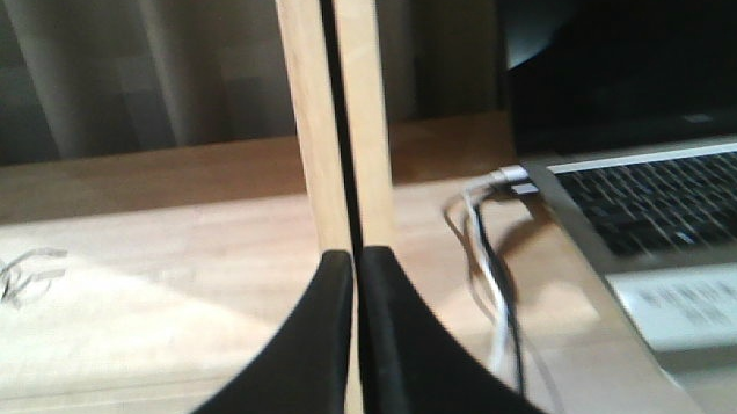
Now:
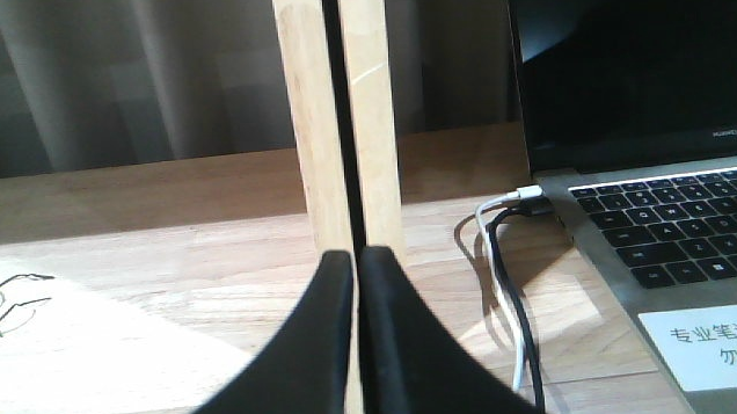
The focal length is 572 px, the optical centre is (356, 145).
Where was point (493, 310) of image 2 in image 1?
[478, 281]
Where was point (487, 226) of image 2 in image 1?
[474, 205]
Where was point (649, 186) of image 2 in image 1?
[627, 168]
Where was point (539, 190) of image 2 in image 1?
[522, 171]
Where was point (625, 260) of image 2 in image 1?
[600, 233]
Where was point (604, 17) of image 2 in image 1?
[586, 10]
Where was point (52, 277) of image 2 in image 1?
[66, 253]
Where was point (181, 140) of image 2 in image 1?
[184, 130]
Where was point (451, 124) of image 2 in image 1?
[444, 114]
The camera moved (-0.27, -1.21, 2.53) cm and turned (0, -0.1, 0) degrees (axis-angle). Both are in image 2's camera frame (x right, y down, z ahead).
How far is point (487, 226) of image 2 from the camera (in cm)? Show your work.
Same point in image 1: (474, 205)
Lens distortion: small
With the camera's turn undone = (474, 205) rotated by (0, 0.1, 0) degrees = (475, 205)
Shift in y = 205 - 226 = -21 px
Pixels from centre = 205 - 145 = 60 px
Depth = (focal length · move down - pixels from centre · move ahead) / shift = (572 · (-1.21) - 60 · 2.53) / (-21) = (-692.12 - 151.8) / (-21) = -843.92 / (-21) = 40.2 cm
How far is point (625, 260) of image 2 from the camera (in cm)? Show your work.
Same point in image 1: (600, 233)
Lens distortion: small
With the camera's turn undone = (600, 233) rotated by (0, 0.1, 0) degrees = (601, 233)
Shift in y = 233 - 260 = -27 px
Pixels from centre = 233 - 145 = 88 px
Depth = (focal length · move down - pixels from centre · move ahead) / shift = (572 · (-1.21) - 88 · 2.53) / (-27) = (-692.12 - 222.64) / (-27) = -914.76 / (-27) = 33.9 cm
